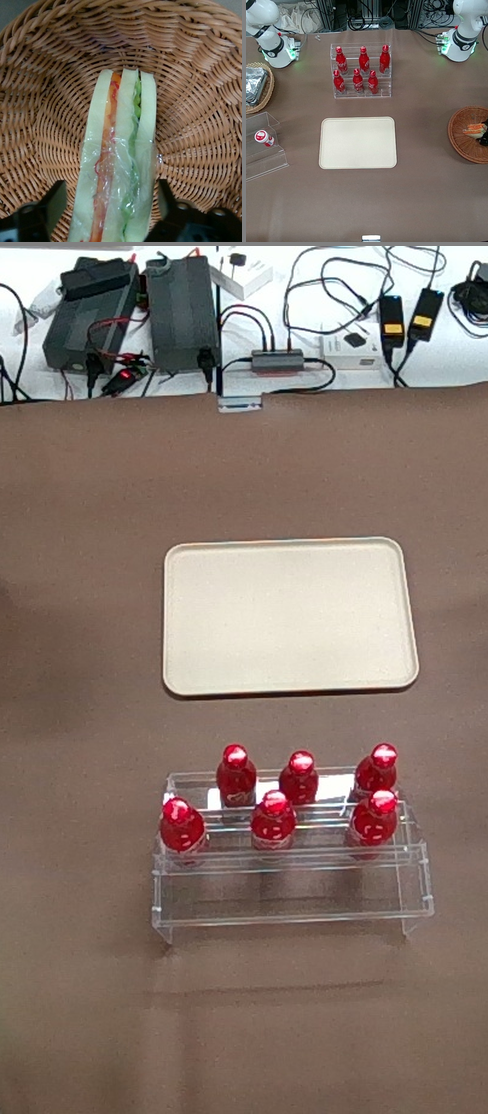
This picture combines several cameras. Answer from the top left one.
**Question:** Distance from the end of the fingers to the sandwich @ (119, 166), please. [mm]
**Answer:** ~43 mm

